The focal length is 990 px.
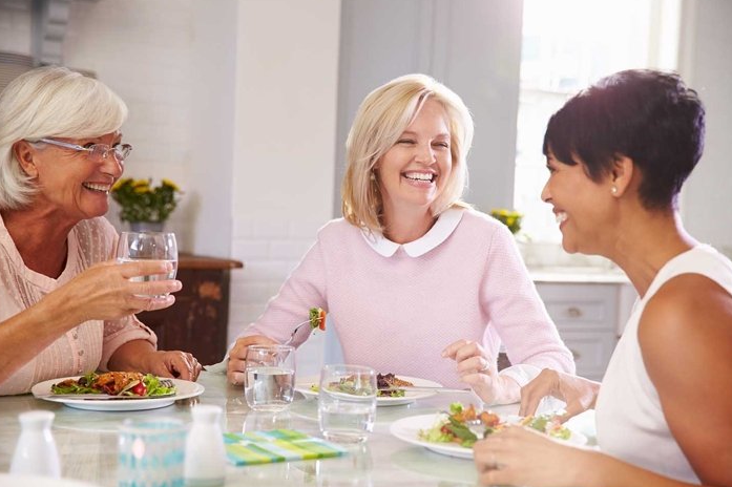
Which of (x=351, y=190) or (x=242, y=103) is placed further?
(x=242, y=103)

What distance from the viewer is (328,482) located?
4.79 feet

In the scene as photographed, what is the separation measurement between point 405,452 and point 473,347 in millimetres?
383

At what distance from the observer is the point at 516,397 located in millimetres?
2122

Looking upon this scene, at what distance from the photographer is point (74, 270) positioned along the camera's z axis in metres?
2.32

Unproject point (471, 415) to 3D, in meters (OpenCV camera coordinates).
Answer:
(0.18, 0.29, 1.67)

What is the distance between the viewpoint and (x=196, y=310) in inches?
155

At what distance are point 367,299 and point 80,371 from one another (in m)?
0.78

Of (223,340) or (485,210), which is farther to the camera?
(485,210)

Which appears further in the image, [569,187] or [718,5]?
[718,5]

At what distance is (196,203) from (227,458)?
297cm

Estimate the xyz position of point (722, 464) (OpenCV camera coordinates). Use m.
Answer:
(0.49, 0.30, 1.35)

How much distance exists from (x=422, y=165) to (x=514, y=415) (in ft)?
2.92

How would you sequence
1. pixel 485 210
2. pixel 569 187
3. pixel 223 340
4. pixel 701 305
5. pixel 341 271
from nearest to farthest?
pixel 701 305, pixel 569 187, pixel 341 271, pixel 223 340, pixel 485 210

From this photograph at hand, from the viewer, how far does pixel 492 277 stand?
2.59 metres

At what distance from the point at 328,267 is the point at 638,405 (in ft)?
4.42

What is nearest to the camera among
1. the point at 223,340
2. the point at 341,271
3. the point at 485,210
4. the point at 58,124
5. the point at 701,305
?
the point at 701,305

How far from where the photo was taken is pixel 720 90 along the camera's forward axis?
5471 millimetres

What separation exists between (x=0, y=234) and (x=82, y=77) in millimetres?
405

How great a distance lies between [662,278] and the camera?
148cm

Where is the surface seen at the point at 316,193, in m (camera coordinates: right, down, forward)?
(-0.21, -0.21, 4.23)

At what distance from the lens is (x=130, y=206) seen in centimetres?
412

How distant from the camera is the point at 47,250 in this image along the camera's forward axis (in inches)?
91.0
